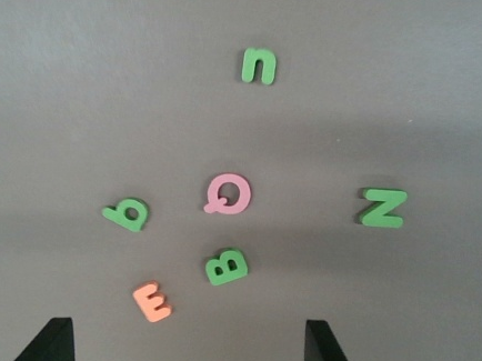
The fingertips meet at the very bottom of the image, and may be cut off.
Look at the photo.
the green letter at x=252, y=54 L-R distance from jaws (centimetres): 3.7 to the right
fingertips to the green letter at x=252, y=54 along approach axis (centimetres): 15.8
